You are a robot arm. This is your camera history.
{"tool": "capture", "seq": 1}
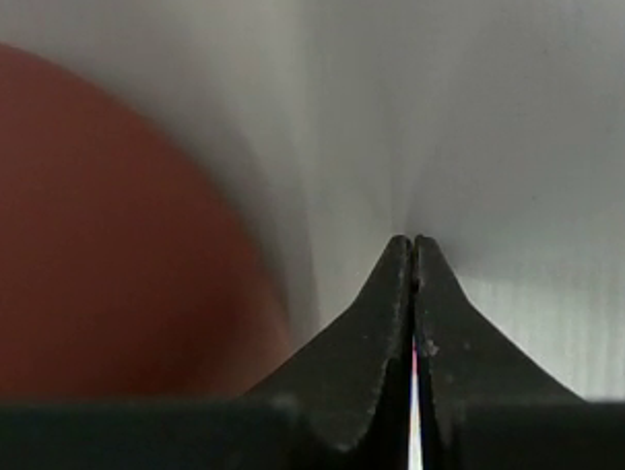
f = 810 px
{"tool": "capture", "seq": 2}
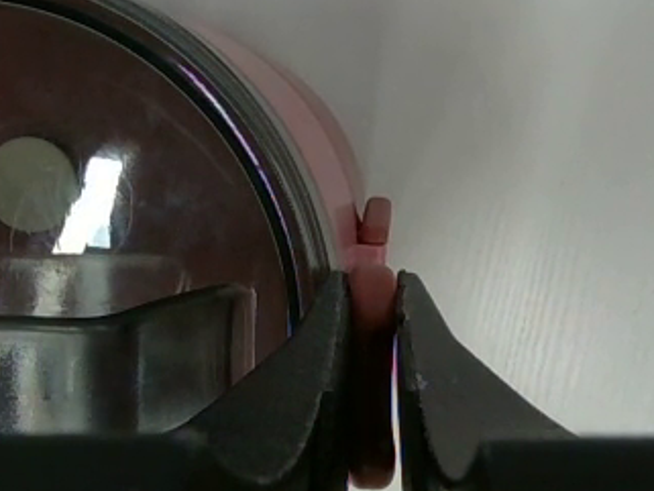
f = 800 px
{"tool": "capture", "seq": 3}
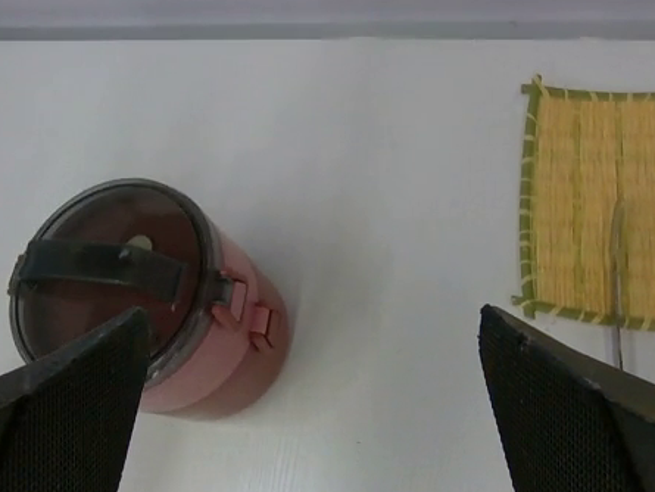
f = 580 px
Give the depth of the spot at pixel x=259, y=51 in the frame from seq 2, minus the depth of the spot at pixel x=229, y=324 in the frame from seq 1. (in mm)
175 mm.

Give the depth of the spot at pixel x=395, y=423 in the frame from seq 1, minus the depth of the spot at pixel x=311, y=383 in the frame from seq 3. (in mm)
-410 mm.

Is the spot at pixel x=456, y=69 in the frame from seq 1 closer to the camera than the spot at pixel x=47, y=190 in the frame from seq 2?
Yes.

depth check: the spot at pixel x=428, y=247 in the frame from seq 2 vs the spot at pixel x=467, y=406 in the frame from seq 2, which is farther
The spot at pixel x=428, y=247 in the frame from seq 2.

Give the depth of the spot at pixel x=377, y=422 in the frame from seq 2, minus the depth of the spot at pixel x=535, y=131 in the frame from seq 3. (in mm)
-377 mm.

